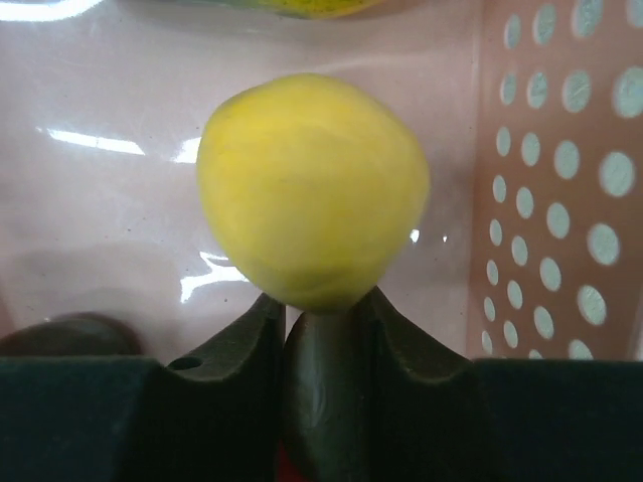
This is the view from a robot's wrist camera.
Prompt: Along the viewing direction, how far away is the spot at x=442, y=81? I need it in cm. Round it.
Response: 13cm

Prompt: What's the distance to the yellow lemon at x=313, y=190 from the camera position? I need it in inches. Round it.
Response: 4in

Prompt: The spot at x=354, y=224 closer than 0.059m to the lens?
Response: No

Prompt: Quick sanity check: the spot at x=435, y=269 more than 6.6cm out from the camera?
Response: Yes

